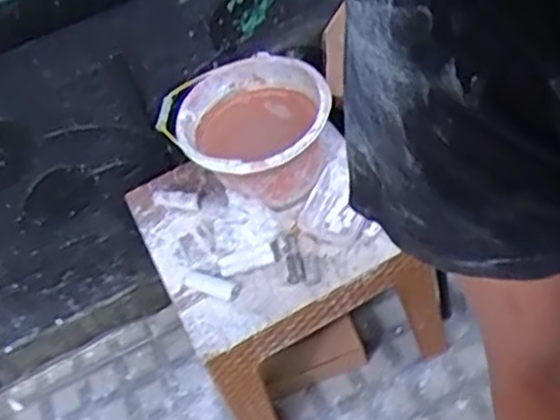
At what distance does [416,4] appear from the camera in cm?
24.0

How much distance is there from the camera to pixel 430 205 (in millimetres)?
318

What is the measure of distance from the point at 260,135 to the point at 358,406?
0.670 m

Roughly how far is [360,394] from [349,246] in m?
0.471

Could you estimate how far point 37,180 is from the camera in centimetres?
131.3

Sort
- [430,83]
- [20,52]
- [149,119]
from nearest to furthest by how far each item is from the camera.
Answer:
[430,83], [20,52], [149,119]

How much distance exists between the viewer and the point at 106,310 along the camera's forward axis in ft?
5.442

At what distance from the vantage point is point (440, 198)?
0.308 metres

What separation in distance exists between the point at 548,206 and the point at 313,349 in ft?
3.976

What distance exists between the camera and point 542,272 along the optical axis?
0.341m

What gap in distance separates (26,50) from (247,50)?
1.290 ft

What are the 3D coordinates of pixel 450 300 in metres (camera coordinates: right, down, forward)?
(0.394, 0.210, 1.542)

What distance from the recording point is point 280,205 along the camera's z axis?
4.089 ft

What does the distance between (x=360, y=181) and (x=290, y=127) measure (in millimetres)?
907

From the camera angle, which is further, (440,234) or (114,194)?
(114,194)

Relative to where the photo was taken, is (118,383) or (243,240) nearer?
(243,240)

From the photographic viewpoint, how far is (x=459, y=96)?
255 mm

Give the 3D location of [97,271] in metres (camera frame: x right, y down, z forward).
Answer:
(-0.420, 0.142, 1.564)

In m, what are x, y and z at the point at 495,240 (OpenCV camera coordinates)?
(0.105, 0.015, 0.325)

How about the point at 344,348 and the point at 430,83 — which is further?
the point at 344,348

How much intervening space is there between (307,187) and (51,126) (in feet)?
1.556

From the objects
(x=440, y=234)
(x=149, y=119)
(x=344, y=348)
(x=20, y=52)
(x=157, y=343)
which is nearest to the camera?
(x=440, y=234)

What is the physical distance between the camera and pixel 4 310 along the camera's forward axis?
4.873 ft
